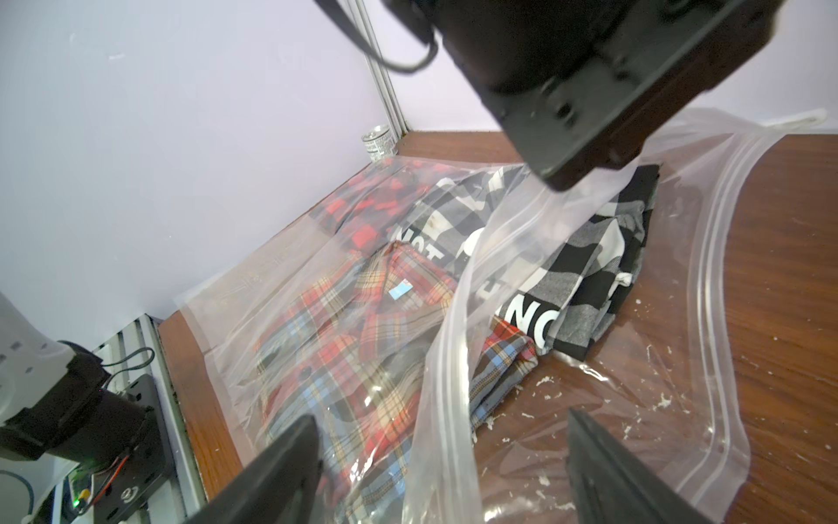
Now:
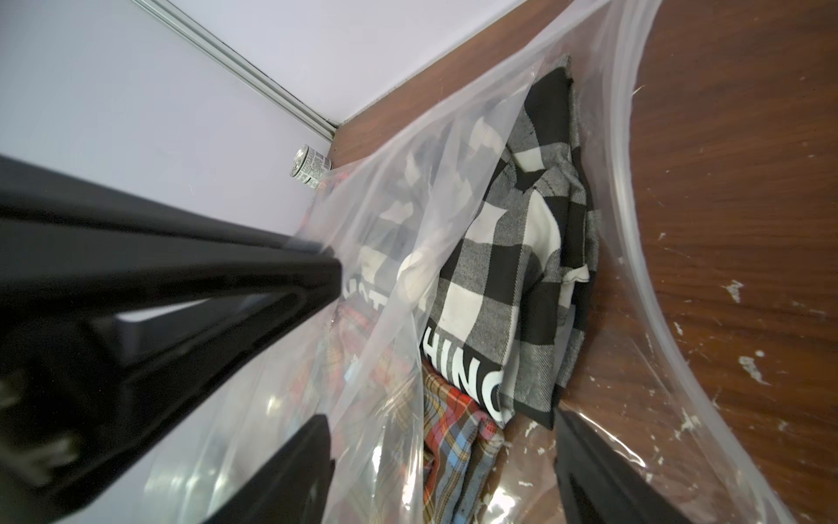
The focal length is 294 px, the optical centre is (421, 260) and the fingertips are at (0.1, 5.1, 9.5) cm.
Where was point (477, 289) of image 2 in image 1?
[543, 266]
